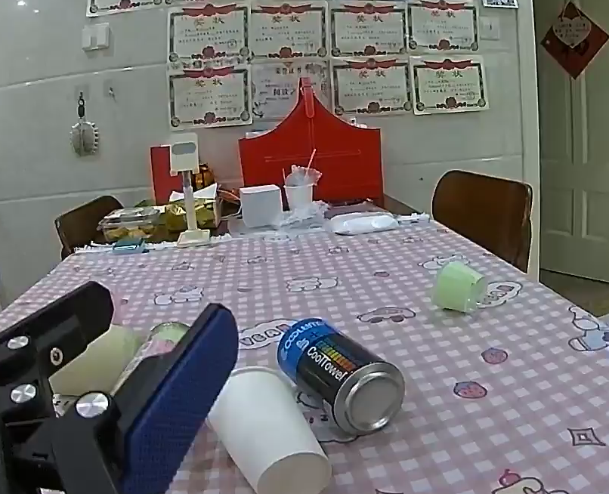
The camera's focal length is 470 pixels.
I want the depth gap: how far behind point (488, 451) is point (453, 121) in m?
~1.22 m
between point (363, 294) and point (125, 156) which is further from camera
point (125, 156)
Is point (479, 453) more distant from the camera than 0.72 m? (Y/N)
N
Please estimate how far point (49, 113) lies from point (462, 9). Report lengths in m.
~1.50 m
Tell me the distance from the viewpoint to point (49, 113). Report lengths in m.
~1.40 m
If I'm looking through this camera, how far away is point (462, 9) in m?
~1.42 m
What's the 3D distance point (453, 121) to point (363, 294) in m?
~1.10 m
